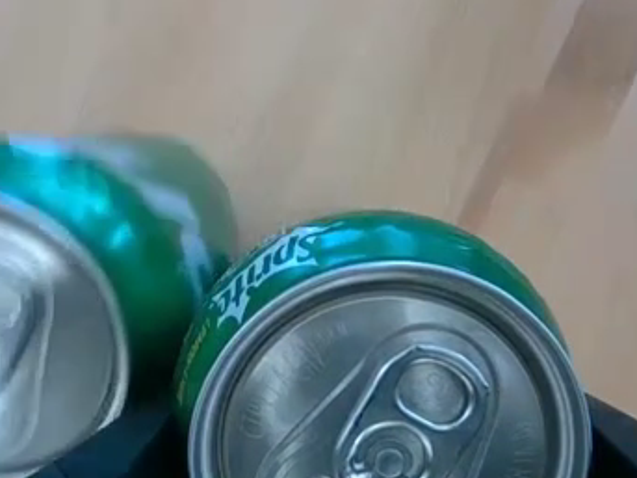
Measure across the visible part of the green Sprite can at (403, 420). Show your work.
Actual span ≈ 5.4 cm
Edges: (190, 457), (580, 390)
Span in the image = √((580 - 190)² + (457 - 390)²) = 396 px
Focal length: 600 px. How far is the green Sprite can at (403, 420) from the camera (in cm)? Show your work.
Depth = focal length × actual span / span in the image = 600 × 5.4 / 396 = 8.2 cm
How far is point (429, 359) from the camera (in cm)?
8.5
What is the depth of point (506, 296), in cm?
8.1
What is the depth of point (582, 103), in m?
0.36
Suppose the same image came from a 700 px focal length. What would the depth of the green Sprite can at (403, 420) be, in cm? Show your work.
Depth = focal length × actual span / span in the image = 700 × 5.4 / 396 = 9.5 cm
